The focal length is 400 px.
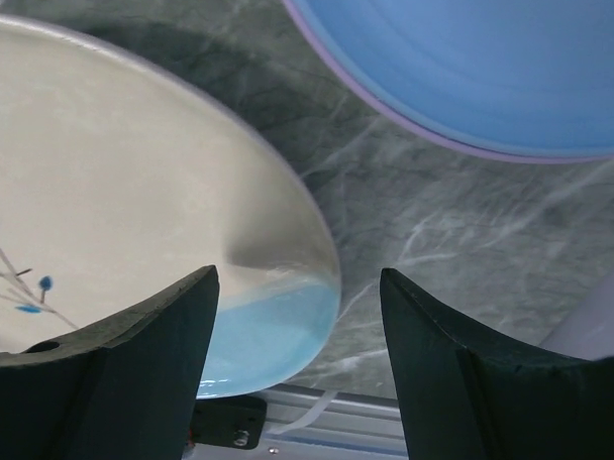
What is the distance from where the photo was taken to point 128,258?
16.5cm

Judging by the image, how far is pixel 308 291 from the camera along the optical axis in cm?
16.7

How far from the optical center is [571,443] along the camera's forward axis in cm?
4.4

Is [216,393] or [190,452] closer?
[216,393]

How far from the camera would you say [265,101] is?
0.506ft

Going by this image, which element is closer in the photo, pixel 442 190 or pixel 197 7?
pixel 197 7

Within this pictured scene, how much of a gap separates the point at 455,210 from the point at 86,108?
0.499ft

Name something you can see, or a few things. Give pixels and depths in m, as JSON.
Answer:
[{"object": "lavender plate", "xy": [384, 108], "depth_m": 0.125}, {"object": "cream-and-blue plate", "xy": [130, 219], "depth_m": 0.150}, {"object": "light-blue plate", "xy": [486, 58], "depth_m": 0.128}]

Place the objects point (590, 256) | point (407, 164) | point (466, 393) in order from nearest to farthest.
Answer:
point (466, 393) < point (407, 164) < point (590, 256)

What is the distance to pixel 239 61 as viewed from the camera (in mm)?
145

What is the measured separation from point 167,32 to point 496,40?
0.368 feet

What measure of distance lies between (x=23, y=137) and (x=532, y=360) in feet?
0.500

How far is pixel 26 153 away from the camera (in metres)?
0.133

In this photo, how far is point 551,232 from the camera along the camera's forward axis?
0.618 feet

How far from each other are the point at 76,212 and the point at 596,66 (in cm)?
18.8

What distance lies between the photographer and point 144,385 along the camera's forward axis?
8.7 centimetres

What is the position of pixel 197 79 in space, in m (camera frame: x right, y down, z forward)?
(-0.042, -0.057, 0.150)

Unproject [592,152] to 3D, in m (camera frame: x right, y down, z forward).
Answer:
(0.093, -0.025, 0.128)
